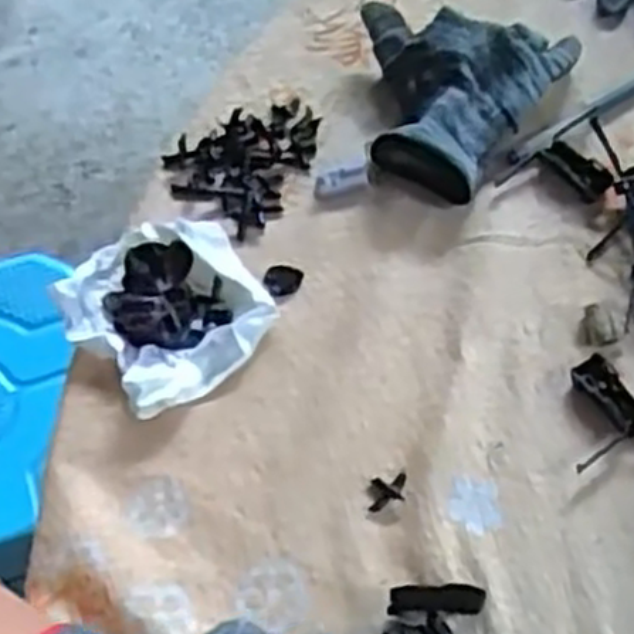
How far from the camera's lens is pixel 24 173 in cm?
173.8

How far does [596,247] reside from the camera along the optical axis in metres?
0.599

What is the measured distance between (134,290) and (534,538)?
0.253m

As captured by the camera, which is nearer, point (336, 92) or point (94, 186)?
point (336, 92)

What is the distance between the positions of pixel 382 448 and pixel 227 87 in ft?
0.894

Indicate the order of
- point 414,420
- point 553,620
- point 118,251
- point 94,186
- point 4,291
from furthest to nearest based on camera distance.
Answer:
point 94,186 → point 4,291 → point 118,251 → point 414,420 → point 553,620

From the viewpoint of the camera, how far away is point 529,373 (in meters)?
0.563

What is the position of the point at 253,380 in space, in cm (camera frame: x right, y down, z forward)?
(-3.4, 3.5, 57.5)

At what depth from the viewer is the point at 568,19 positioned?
2.275 feet

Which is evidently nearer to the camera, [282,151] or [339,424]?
[339,424]

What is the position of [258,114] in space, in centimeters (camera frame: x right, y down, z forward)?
(-3.4, -12.6, 66.9)

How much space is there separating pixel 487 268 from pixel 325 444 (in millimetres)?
140

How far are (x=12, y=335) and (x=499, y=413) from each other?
526mm

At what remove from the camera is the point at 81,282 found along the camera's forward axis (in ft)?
1.963

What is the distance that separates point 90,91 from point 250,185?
128.3 centimetres

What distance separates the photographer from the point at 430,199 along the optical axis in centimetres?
62.3

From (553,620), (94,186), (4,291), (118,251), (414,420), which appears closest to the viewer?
(553,620)

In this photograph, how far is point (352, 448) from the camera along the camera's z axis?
551 millimetres

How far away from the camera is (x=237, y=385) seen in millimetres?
574

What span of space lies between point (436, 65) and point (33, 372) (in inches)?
18.11

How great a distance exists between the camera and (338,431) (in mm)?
558

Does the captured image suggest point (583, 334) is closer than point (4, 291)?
Yes

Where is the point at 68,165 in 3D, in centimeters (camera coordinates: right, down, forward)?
(-39.0, -23.9, 174.9)
